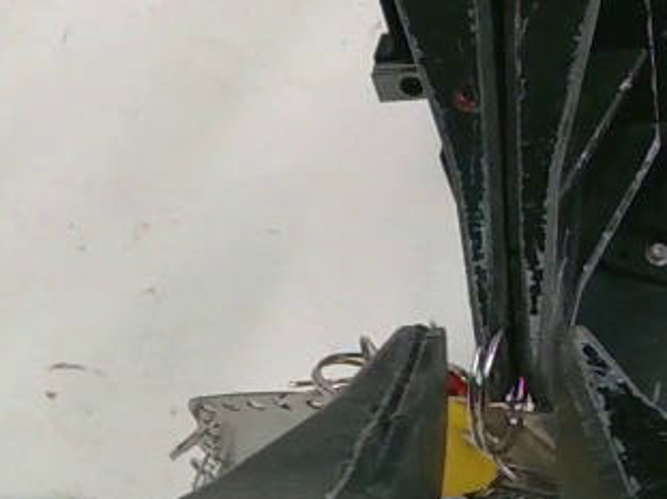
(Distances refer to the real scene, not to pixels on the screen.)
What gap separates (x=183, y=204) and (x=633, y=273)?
0.855 ft

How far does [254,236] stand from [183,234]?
0.038 m

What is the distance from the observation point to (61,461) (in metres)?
0.475

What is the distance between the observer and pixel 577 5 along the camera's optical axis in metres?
0.159

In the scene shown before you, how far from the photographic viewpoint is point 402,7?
17.0 cm

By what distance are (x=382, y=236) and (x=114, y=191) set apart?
0.502 ft

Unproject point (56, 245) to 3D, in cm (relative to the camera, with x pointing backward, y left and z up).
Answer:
(-53.8, 14.6, 0.3)

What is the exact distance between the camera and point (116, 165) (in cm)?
56.5

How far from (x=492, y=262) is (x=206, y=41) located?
18.94 inches

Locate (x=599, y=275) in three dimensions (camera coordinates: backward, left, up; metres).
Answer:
(-0.524, -0.154, -0.015)

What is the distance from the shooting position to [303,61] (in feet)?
1.993

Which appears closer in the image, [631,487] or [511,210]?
[631,487]

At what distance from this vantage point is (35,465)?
475mm

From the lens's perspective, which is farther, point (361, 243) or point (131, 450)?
point (361, 243)

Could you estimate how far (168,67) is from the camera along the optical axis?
60.4cm

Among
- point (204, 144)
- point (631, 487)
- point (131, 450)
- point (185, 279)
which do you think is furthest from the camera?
point (204, 144)

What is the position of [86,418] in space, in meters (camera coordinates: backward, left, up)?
(-0.486, 0.118, -0.083)

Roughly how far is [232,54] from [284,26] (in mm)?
40

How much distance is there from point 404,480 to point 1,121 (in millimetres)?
529

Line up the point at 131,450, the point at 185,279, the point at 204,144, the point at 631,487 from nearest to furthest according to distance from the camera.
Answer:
the point at 631,487, the point at 131,450, the point at 185,279, the point at 204,144

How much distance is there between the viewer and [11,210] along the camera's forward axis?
0.550 m

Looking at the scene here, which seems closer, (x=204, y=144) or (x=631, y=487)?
(x=631, y=487)

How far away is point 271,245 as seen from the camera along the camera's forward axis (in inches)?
21.13
